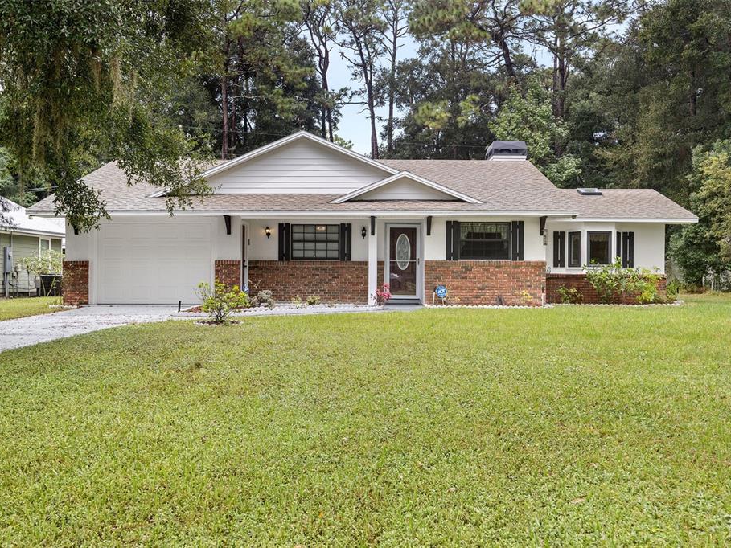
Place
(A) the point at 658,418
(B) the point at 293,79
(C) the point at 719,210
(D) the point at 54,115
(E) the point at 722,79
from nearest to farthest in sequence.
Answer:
(A) the point at 658,418
(D) the point at 54,115
(C) the point at 719,210
(E) the point at 722,79
(B) the point at 293,79

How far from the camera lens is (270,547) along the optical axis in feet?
9.07

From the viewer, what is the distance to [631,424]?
435cm

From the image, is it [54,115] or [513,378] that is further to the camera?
[54,115]

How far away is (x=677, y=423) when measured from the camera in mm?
4366

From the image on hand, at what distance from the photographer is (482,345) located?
7.37m

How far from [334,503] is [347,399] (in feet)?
5.95

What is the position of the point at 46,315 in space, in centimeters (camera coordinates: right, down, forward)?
(-735, 95, 1158)

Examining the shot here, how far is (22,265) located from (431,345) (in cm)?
1818

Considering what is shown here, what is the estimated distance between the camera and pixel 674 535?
9.44 feet

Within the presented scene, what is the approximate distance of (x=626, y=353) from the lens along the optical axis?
688cm

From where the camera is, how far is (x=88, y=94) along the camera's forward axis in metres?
6.35

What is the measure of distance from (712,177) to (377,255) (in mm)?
13199

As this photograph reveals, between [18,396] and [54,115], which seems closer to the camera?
[18,396]

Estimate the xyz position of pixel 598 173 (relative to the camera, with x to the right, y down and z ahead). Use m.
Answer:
(12.84, -5.56, 28.20)

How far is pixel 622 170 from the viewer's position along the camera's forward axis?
2630cm

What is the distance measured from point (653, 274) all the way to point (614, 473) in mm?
13463

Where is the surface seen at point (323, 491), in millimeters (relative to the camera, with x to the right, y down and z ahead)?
(-273, 1417, 3305)

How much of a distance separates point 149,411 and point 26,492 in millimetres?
1422

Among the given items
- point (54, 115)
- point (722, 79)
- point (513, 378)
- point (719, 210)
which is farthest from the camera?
point (722, 79)

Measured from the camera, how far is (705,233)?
65.1 feet

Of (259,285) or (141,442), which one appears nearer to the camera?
(141,442)

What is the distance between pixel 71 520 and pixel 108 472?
0.55 meters
